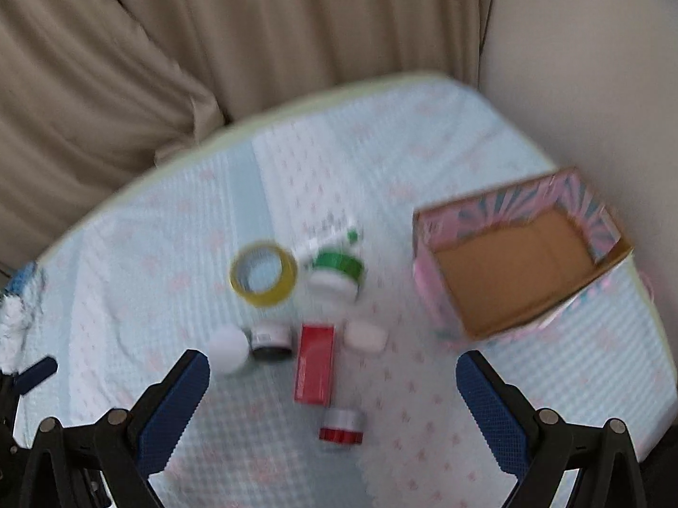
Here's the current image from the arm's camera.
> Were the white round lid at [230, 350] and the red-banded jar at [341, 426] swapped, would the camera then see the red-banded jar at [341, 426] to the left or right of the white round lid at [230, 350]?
left
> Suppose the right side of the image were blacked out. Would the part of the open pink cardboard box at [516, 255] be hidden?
yes
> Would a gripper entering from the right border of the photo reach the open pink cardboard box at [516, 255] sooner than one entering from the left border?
yes
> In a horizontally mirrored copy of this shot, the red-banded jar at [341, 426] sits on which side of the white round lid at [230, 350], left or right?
left
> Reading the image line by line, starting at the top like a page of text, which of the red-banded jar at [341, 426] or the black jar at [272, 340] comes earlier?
the black jar
